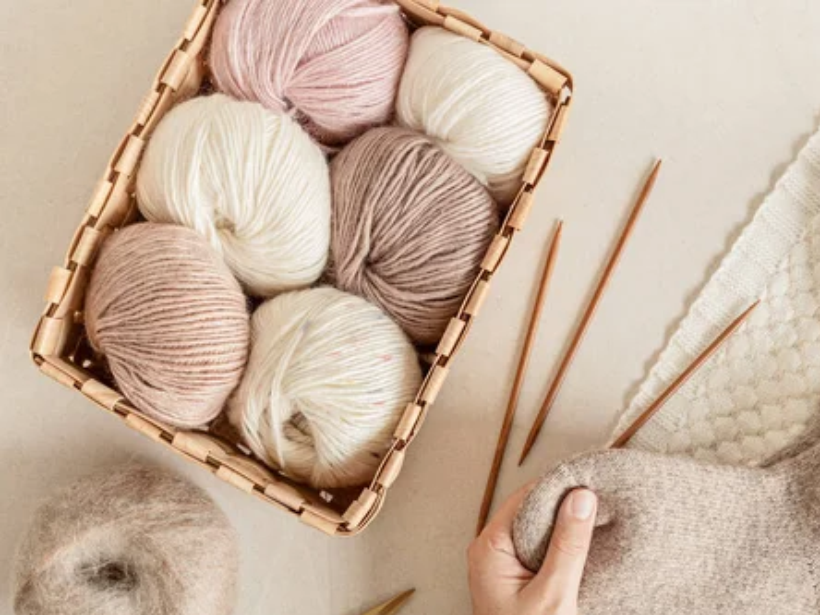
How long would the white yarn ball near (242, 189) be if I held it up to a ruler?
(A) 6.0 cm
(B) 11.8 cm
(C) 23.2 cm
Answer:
B
